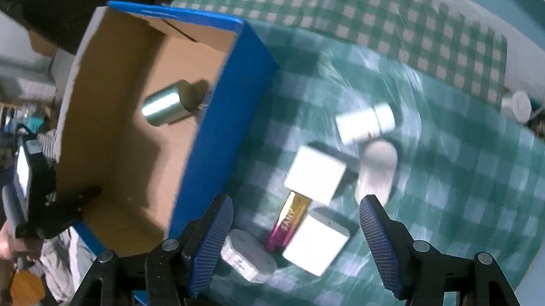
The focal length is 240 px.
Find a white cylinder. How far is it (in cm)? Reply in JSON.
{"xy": [363, 125], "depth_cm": 22.9}
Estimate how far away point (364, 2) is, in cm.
58.3
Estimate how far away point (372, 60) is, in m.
0.256
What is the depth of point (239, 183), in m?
0.278
